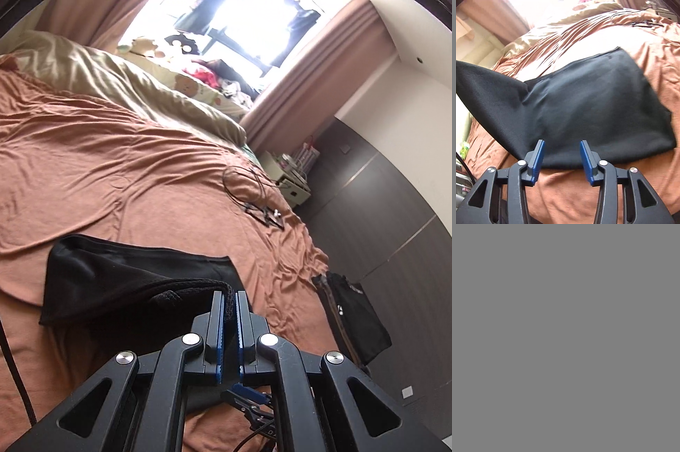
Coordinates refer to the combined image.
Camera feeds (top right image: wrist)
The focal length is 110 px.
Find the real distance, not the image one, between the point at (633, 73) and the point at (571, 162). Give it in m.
0.186 meters

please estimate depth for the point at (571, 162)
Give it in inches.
5.6 inches

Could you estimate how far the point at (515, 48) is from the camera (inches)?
36.3 inches

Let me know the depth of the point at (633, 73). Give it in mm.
165 millimeters

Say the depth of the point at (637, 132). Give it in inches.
4.8 inches

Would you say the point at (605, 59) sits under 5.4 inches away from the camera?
no

